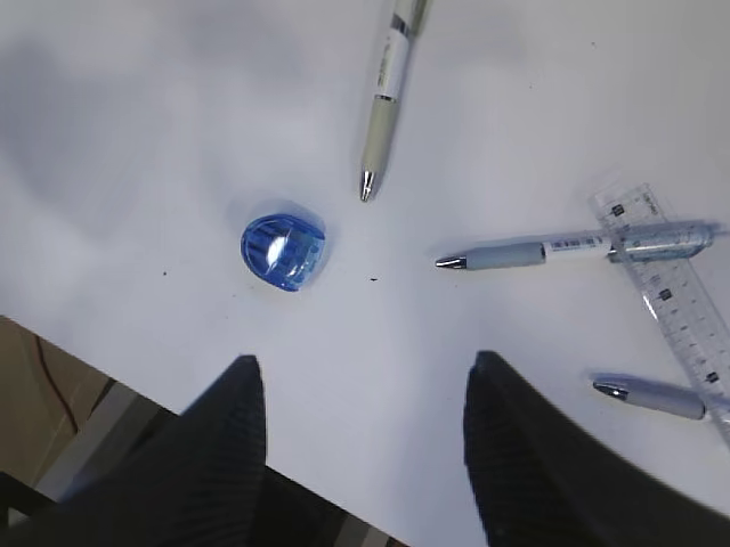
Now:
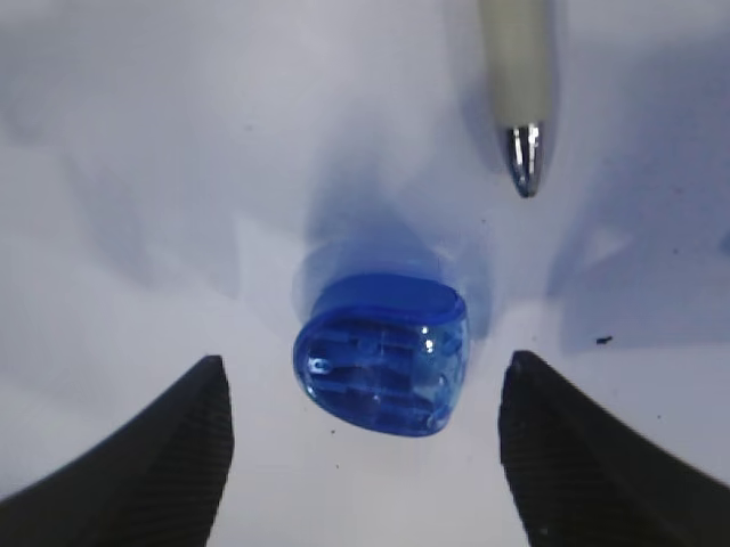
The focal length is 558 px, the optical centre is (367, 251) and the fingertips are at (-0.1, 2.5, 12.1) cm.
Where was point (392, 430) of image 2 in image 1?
[274, 280]
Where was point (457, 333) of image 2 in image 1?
[318, 244]
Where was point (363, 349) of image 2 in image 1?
[275, 240]
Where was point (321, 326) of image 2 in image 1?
[262, 221]
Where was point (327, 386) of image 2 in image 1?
[253, 253]
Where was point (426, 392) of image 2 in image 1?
[295, 268]
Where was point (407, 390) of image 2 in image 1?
[288, 265]
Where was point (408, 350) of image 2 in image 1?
[295, 246]
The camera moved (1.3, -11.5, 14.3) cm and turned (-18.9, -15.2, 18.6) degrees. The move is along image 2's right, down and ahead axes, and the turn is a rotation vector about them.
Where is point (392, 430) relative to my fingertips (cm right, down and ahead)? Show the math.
Same point in image 1: (274, 280)
Lens distortion: small
With the camera's turn undone = (274, 280) rotated by (18.9, 15.2, -18.6) degrees = (405, 99)
Shift in y = 99 - 430 = -331 px
Pixels from centre = 99 - 251 = -152 px
Depth = (focal length * move down - pixels from centre * move ahead) / shift = (558 * (-11.5) - (-152) * 14.3) / (-331) = (-6417 - (-2173.6)) / (-331) = -4243.4 / (-331) = 12.8 cm
Right of the camera = (x - centre x) * depth / focal length = (392 - 367) * 12.8 / 558 = 0.6 cm
Down from the camera = (y - centre y) * depth / focal length = (430 - 251) * 12.8 / 558 = 4.1 cm
From the fingertips = (right, down, depth) - fingertips = (0.6, 4.1, 12.8) - (-0.1, 2.5, 12.1) = (0.7, 1.6, 0.7) cm
Is that point where the fingertips would close? maybe
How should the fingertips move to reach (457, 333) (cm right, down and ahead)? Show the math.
Same point in image 1: (318, 244)
Lens distortion: small
With the camera's turn undone = (318, 244) rotated by (18.9, 15.2, -18.6) degrees = (436, 46)
Shift in y = 46 - 333 = -287 px
Pixels from centre = 46 - 251 = -205 px
Depth = (focal length * move down - pixels from centre * move ahead) / shift = (558 * (-11.5) - (-205) * 14.3) / (-287) = (-6417 - (-2931.5)) / (-287) = -3485.5 / (-287) = 12.1 cm
Right of the camera = (x - centre x) * depth / focal length = (457 - 367) * 12.1 / 558 = 2.0 cm
Down from the camera = (y - centre y) * depth / focal length = (333 - 251) * 12.1 / 558 = 1.8 cm
From the fingertips = (right, down, depth) - fingertips = (2.0, 1.8, 12.1) - (-0.1, 2.5, 12.1) = (2.1, -0.7, 0.0) cm
Is that point where the fingertips would close? maybe
